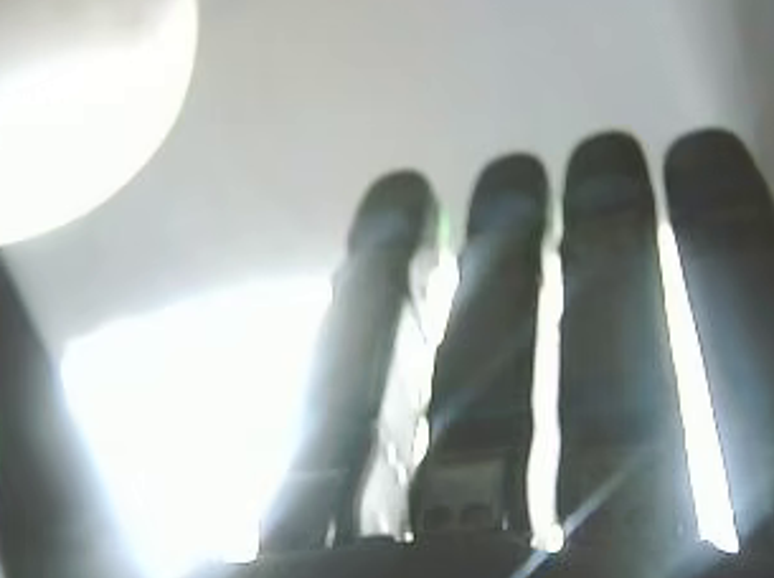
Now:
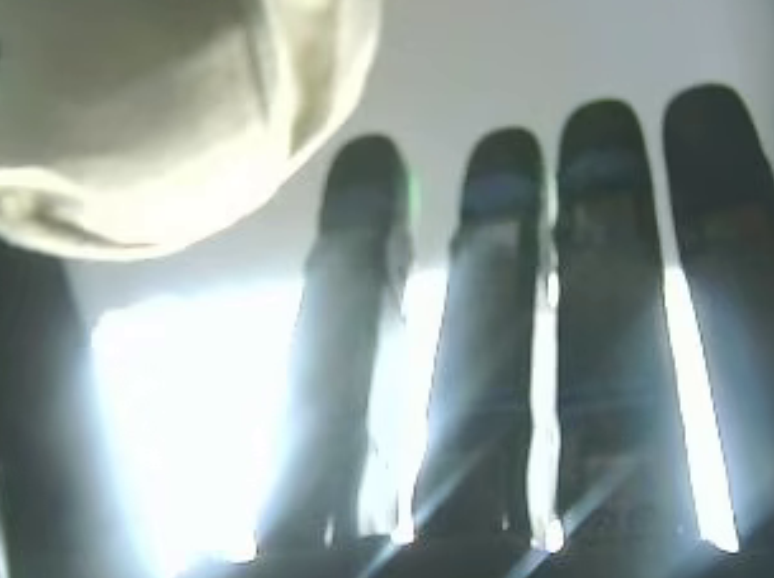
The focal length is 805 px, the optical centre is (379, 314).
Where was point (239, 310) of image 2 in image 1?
[203, 324]
